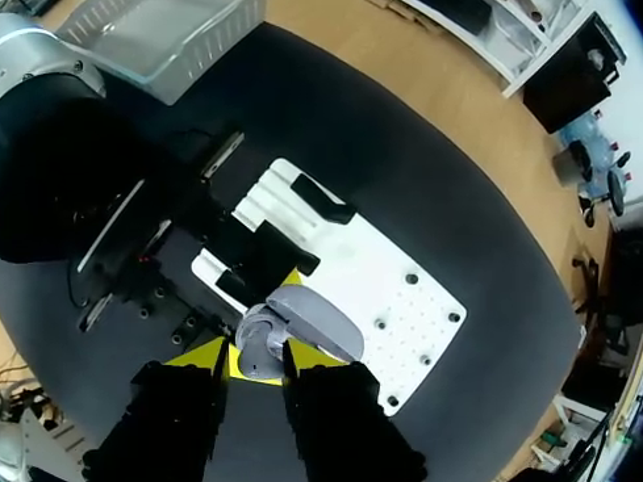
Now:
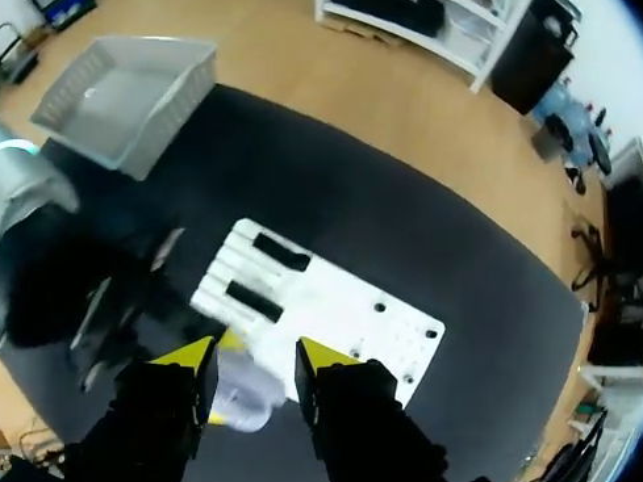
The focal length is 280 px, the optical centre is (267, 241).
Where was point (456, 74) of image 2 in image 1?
[491, 76]
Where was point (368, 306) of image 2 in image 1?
[400, 275]
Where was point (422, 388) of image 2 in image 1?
[436, 372]
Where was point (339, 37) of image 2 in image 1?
[380, 13]
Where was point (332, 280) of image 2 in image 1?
[368, 240]
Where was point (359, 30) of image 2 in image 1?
[401, 11]
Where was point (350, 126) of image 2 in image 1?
hidden
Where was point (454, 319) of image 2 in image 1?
[475, 308]
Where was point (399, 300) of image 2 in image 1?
[429, 275]
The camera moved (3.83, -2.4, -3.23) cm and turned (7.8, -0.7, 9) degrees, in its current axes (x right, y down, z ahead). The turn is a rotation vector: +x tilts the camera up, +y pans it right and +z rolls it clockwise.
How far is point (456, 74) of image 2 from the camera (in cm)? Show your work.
In image 1: (491, 76)
Lens distortion: too large to triangulate
Depth by eye ≈ 127.2 cm
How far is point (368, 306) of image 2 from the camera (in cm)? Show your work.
In image 1: (400, 275)
Lens distortion: too large to triangulate
Depth by eye ≈ 30.4 cm
